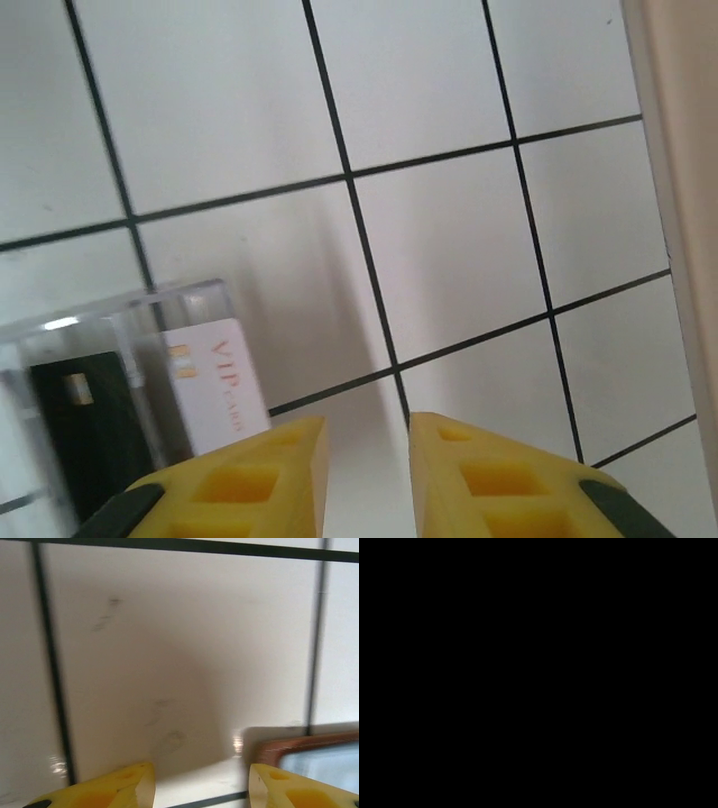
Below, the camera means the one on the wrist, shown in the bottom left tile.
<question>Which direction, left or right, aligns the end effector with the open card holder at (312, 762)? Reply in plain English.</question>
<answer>To grasp the open card holder at (312, 762), the jaws have to slide right.</answer>
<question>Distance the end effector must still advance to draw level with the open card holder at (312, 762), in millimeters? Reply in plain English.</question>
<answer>The forward distance from the fingertips along the tool axis to the open card holder at (312, 762) is 10 mm.</answer>
